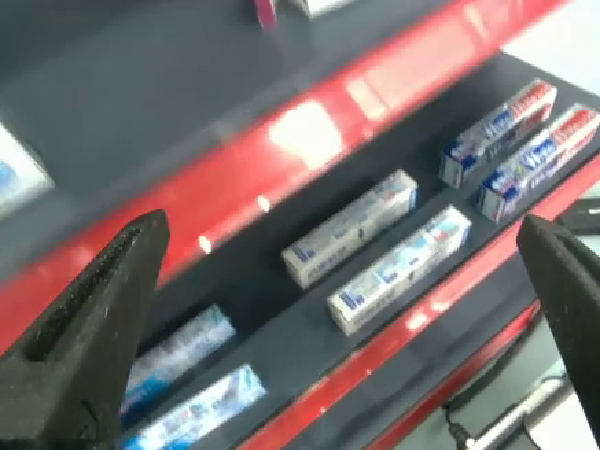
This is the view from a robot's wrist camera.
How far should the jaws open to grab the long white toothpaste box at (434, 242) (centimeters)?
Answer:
roughly 5.3 centimeters
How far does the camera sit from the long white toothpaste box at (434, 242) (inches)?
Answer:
roughly 23.8 inches
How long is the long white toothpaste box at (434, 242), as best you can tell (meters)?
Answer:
roughly 0.231 meters
